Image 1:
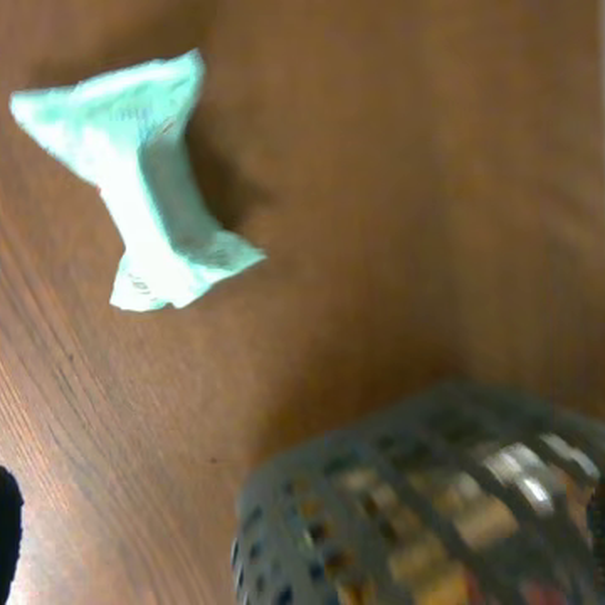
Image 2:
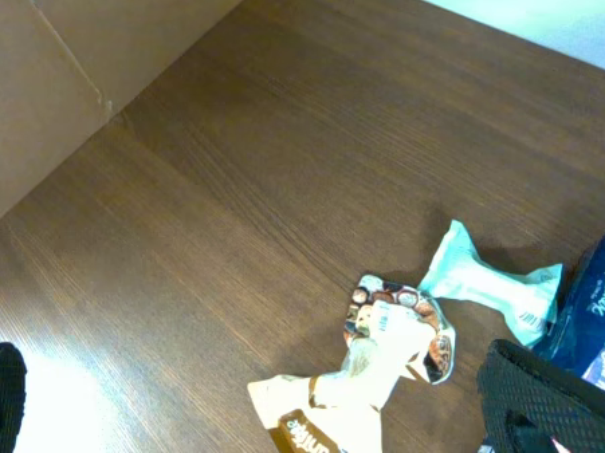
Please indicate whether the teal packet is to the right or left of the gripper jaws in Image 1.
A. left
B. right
A. left

